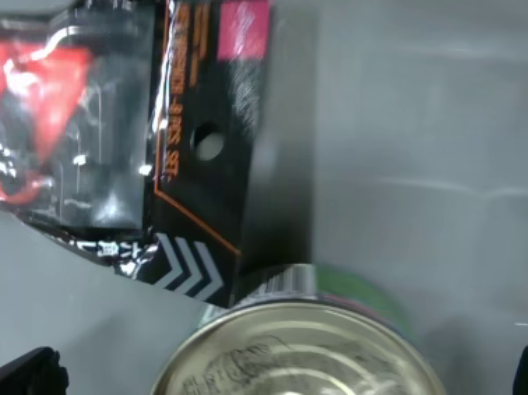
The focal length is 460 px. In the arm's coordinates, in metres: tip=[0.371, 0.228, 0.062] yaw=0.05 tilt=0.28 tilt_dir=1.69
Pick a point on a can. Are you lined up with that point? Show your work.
Can: pixel (296, 383)
Spot straight below the gripper: (287, 338)
Offset right in the image ≈ 0.002 m
Offset up in the image ≈ -0.012 m
Image right, in the arm's axes = (cos(yaw), sin(yaw)) = (cos(0.05), sin(0.05)) = (0.999, 0.050)
Image up, in the arm's axes = (-sin(yaw), cos(yaw)) = (-0.050, 0.999)
Move = offset right × image right + offset up × image up = 0.002 × (0.999, 0.050) + (-0.012) × (-0.050, 0.999) = (0.003, -0.012) m
New position = tip + move = (0.371, 0.228) + (0.003, -0.012) = (0.374, 0.216) m
Distance to move = √(0.003² + (-0.012)²) = 0.012 m
Lined up (within 0.02 m)? 0.012 < 0.02, so yes
